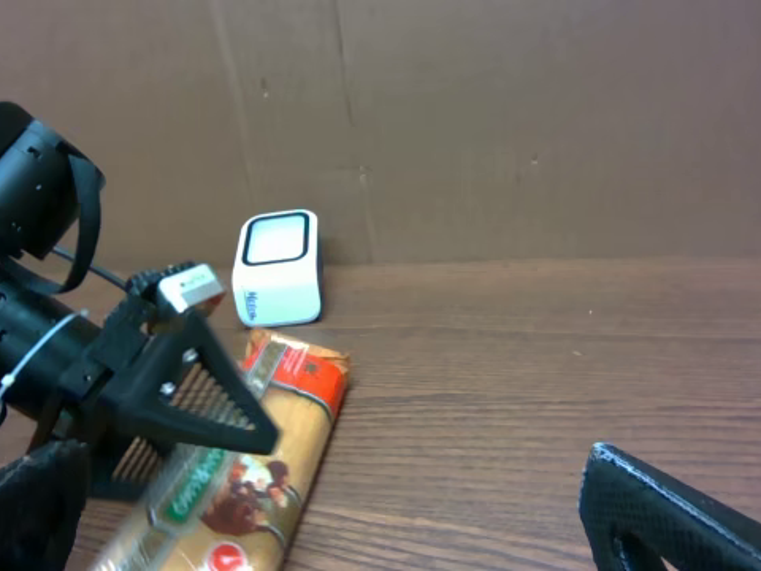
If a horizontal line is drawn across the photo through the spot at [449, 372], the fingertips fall below it.
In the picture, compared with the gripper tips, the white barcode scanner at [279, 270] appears higher.
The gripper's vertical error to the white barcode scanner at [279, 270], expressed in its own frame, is 14cm down.
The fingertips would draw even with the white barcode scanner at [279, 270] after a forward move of 42cm.
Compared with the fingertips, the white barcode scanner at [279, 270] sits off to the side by 5cm left.
